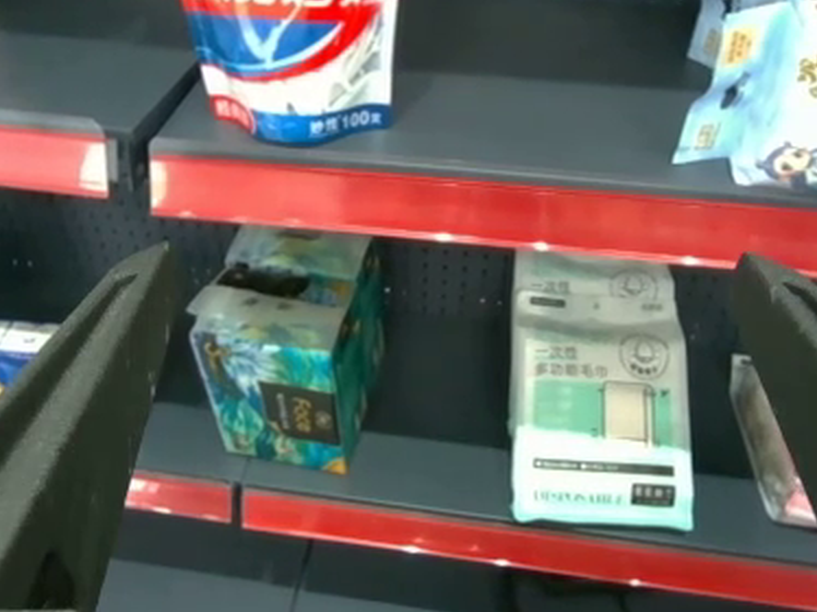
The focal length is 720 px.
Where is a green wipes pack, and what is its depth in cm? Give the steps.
Position in the image: (597, 414)
Edge pixels: (512, 391), (687, 391)
Apparent span = 687 - 512 = 175 px
True span ≈ 16.9 cm
Distance = focal length * true span / apparent span = 720 * 16.9 / 175 = 69.5 cm
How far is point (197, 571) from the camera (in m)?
0.966
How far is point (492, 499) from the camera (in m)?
0.690
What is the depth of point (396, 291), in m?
0.885
